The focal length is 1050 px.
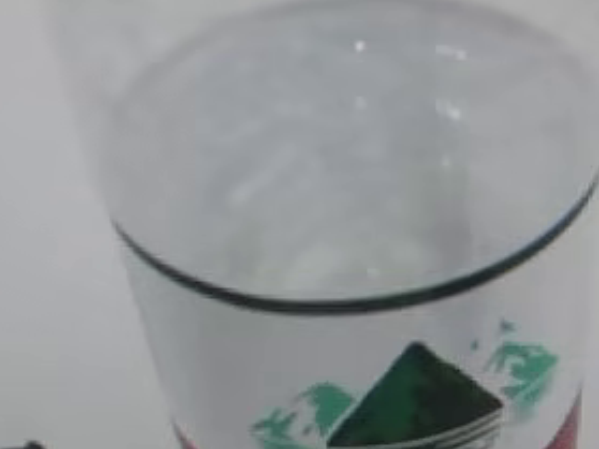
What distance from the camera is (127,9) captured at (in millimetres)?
414

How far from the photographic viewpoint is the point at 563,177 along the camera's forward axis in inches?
12.20

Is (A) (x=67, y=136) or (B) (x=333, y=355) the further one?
(A) (x=67, y=136)

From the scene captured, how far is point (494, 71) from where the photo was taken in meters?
0.356

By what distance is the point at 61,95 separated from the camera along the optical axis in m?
0.373

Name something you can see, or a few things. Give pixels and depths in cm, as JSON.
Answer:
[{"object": "bottle", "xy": [366, 411], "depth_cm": 11.7}]

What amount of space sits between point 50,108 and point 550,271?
0.607 feet

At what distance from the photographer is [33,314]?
293 millimetres

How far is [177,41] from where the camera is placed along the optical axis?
392 mm

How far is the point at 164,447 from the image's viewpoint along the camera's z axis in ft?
0.828

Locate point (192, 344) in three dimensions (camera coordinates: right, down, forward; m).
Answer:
(-0.012, 0.014, 0.122)

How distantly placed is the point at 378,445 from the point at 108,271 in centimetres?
19.2

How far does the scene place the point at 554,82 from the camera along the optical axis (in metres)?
0.347

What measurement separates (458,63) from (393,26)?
3.4cm

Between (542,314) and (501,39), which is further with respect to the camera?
(501,39)

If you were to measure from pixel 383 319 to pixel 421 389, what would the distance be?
12 mm

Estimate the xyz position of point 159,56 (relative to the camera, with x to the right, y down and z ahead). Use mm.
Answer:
(-50, -60, 386)
